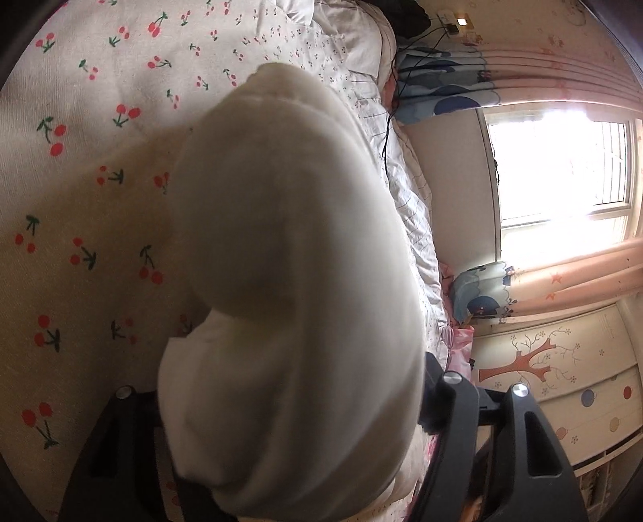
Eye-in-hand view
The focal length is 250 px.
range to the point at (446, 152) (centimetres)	88.4
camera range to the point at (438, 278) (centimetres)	93.9
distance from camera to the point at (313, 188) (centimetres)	6.1
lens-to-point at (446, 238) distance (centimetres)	114.4
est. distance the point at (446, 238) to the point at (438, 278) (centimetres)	32.4
